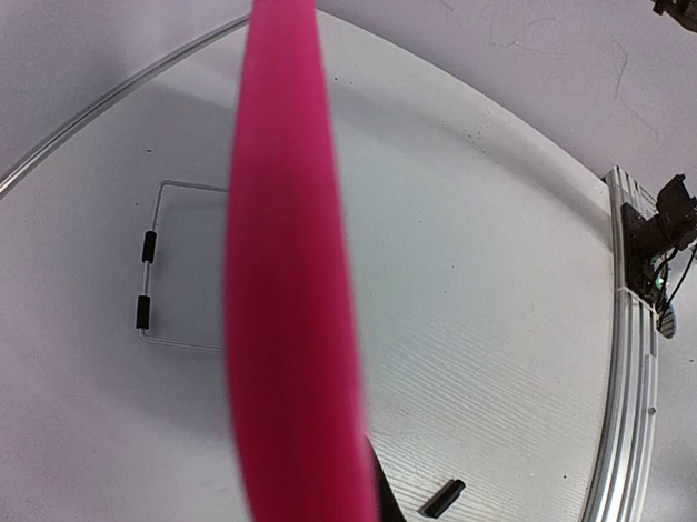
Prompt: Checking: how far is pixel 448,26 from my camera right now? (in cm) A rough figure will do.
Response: 57 centimetres

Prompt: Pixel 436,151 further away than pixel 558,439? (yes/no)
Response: Yes

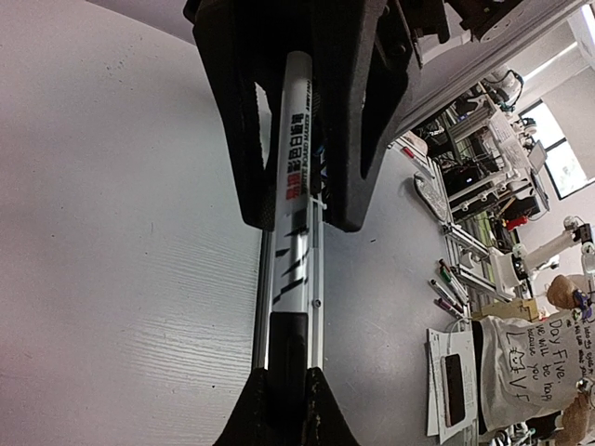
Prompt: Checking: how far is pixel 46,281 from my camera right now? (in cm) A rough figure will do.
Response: 25 centimetres

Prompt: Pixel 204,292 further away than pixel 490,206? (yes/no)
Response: No

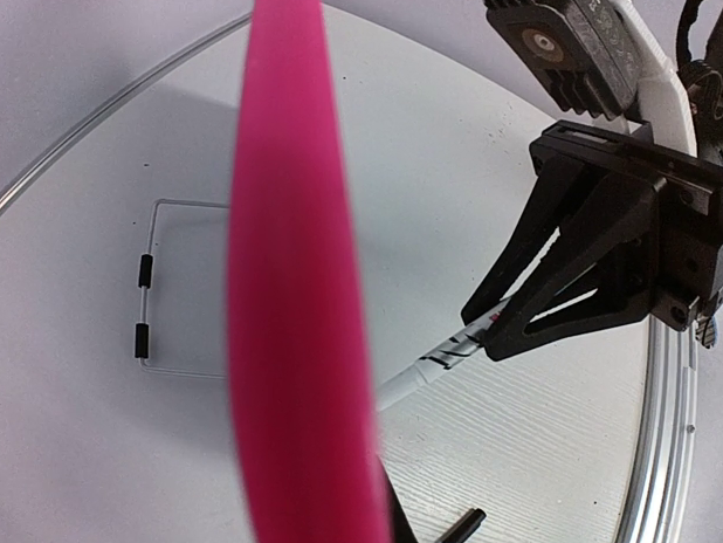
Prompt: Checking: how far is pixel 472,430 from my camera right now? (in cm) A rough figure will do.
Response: 31 centimetres

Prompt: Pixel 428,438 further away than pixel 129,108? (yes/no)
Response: No

